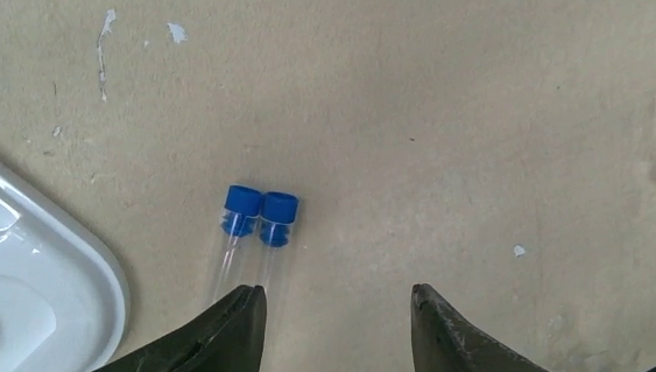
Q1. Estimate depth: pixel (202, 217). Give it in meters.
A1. 0.192 meters, roughly.

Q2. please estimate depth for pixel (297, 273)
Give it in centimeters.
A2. It's roughly 20.2 centimeters from the lens.

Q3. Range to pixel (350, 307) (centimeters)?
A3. Roughly 20.8 centimeters.

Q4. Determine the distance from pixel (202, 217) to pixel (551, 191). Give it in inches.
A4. approx 5.8 inches

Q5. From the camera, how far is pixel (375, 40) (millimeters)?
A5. About 191 millimeters from the camera.

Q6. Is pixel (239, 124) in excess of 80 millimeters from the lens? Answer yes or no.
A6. yes

